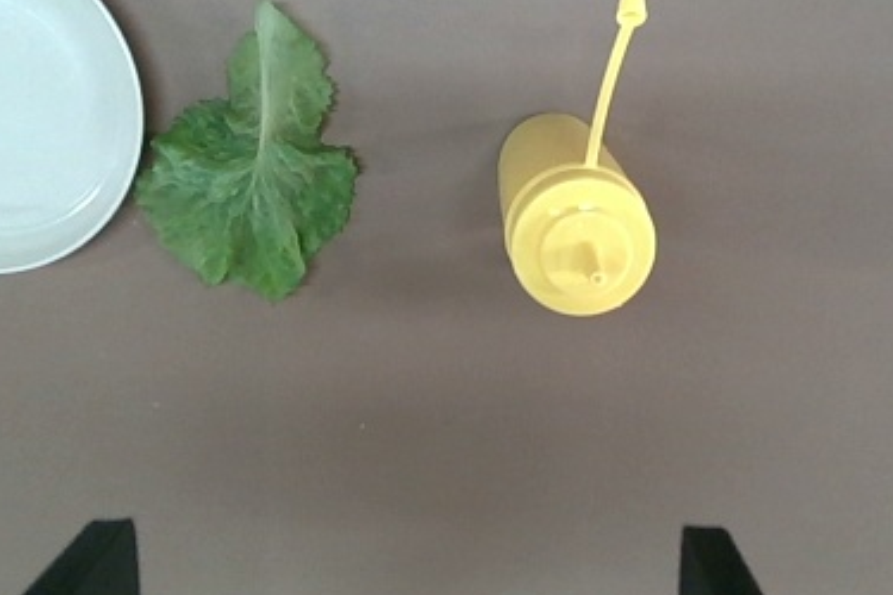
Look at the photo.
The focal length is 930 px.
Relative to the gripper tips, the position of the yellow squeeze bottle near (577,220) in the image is higher.
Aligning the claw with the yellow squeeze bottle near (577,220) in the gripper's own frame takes 53 millimetres to the right and 31 millimetres up.
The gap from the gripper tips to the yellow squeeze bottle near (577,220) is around 231 millimetres.
